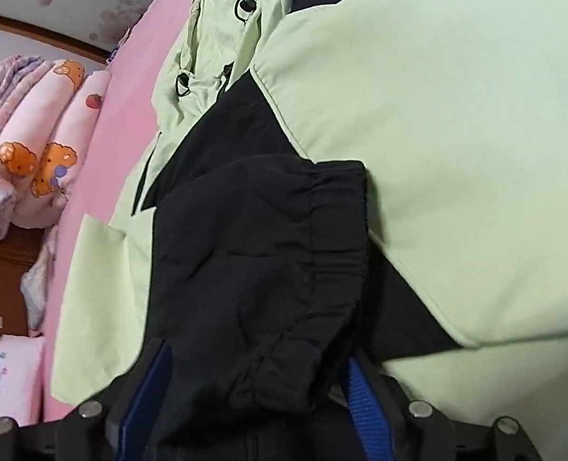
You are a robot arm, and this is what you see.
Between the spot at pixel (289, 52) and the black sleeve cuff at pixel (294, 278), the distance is 15.3 cm.
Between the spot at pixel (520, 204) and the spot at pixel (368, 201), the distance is 6.5 cm.
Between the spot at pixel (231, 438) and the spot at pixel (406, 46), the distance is 21.7 cm.
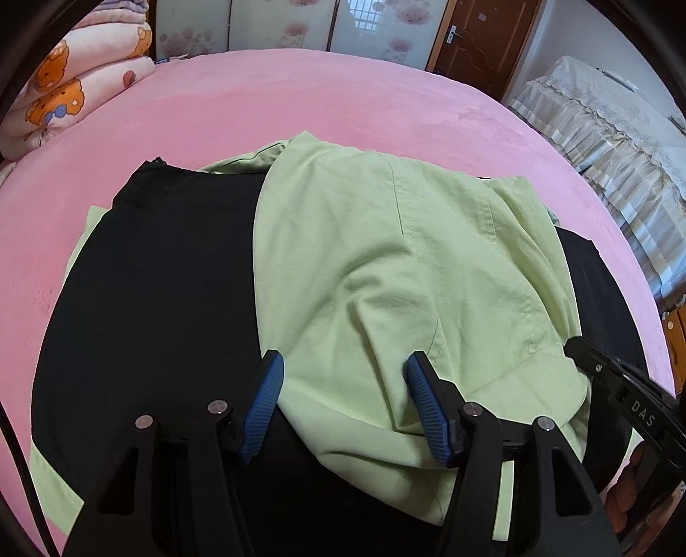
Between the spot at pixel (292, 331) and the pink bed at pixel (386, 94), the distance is 54.6 cm.
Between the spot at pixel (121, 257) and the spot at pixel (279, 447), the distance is 14.0 cm.
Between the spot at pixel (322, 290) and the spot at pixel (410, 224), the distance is 6.3 cm.
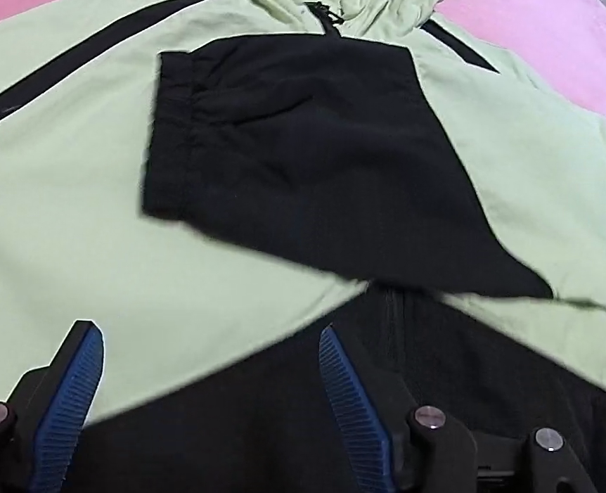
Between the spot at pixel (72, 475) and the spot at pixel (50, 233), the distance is 11.5 cm.
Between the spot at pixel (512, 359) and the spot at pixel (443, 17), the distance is 30.3 cm.
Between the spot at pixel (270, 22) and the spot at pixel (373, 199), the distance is 15.9 cm.
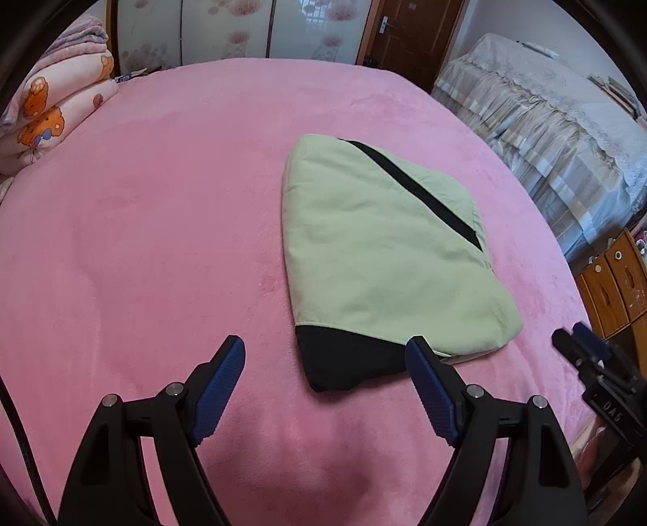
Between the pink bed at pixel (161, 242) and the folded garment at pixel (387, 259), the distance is 25.9 cm.
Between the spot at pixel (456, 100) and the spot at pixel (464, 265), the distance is 155.5 cm.
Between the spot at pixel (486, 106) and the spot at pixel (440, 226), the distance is 129.0 cm.
